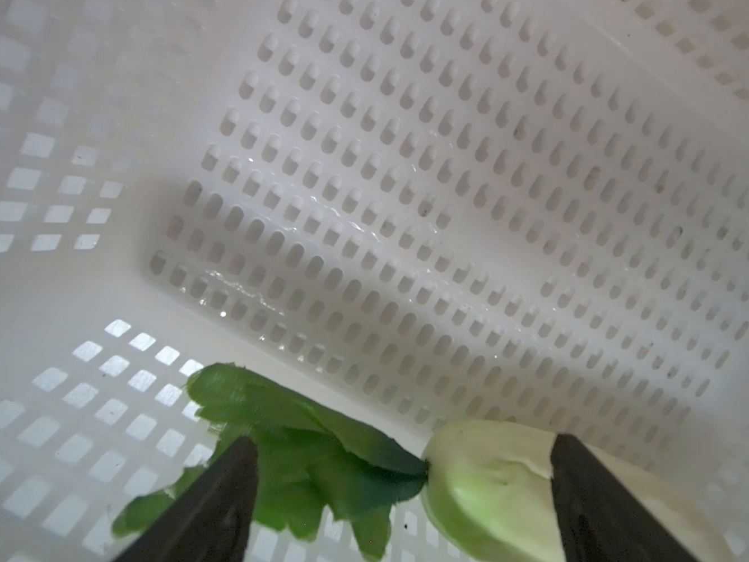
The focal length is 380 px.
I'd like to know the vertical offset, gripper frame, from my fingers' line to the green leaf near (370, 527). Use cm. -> down 4.3 cm
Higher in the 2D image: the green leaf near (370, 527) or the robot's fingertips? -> the robot's fingertips
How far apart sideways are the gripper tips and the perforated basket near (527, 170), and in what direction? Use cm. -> right 5.5 cm
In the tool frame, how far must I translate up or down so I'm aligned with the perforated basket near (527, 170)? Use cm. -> up 4.0 cm
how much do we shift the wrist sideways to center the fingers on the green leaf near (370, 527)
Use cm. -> left 1.0 cm
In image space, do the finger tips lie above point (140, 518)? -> yes
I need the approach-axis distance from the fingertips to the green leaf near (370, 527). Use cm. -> approx. 0.8 cm
